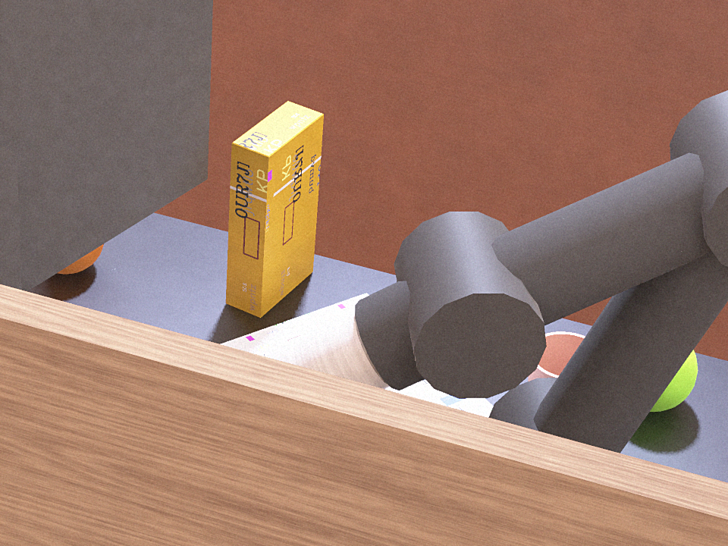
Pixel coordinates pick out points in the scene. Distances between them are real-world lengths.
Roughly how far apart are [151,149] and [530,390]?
0.395m

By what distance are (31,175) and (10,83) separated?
0.303 ft

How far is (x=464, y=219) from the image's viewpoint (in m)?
1.363

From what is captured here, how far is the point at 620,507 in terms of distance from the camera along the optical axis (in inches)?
28.42

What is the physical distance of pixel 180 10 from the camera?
161.7cm

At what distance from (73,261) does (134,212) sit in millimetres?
77

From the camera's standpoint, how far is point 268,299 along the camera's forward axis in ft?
5.888

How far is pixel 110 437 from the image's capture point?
2.591 ft

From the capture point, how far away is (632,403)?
1417mm

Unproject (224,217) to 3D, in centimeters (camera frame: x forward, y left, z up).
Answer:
(235.4, 16.6, 6.6)

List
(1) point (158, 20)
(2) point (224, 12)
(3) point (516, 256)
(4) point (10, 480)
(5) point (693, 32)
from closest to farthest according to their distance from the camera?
(4) point (10, 480) < (3) point (516, 256) < (1) point (158, 20) < (5) point (693, 32) < (2) point (224, 12)

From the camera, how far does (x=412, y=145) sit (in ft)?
7.255

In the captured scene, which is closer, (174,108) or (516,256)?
(516,256)

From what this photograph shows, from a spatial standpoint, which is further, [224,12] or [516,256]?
[224,12]

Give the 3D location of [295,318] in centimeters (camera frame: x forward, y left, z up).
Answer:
(177.0, 6.1, -4.0)

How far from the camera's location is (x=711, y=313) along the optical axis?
1384 mm

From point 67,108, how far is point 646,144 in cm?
77.9

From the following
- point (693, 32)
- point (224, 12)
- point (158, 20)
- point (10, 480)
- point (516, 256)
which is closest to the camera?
point (10, 480)

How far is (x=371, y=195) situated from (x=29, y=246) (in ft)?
2.454

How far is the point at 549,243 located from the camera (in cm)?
132.8

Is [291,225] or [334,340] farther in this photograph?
[291,225]

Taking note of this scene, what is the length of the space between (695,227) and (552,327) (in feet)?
1.630

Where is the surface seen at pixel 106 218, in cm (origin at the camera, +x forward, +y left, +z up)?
(164.5, 21.3, 4.6)
